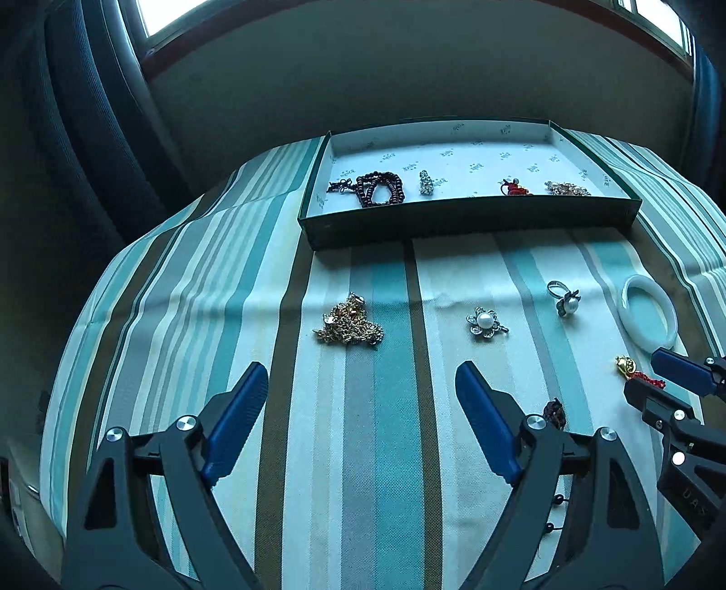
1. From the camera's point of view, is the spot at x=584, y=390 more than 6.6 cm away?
Yes.
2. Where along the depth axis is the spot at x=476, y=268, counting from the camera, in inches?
That's 7.5 in.
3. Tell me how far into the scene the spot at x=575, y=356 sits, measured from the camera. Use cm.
It's roughly 13.5 cm from the lens.
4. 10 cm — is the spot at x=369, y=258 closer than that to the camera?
No.
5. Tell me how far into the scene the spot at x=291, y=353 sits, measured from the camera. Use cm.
Roughly 17.8 cm.
